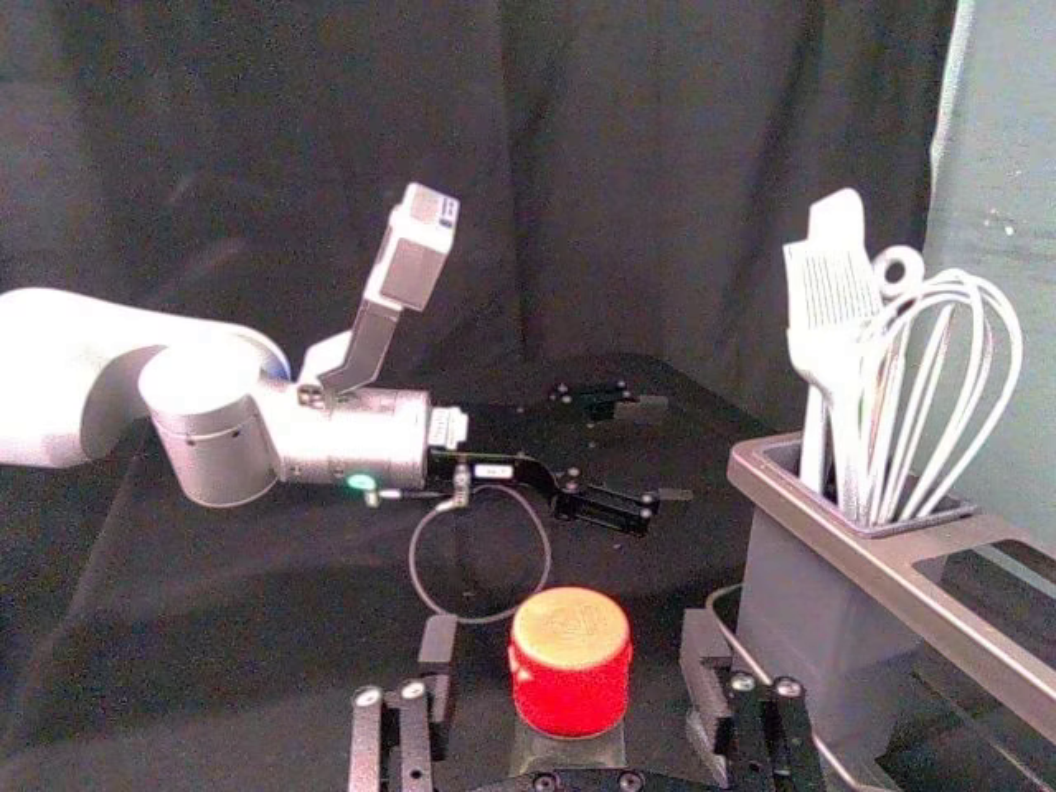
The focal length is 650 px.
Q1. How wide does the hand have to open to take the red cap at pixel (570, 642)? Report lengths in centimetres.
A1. About 2.9 cm.

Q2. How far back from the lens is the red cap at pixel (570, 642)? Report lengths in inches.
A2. About 6.1 in.

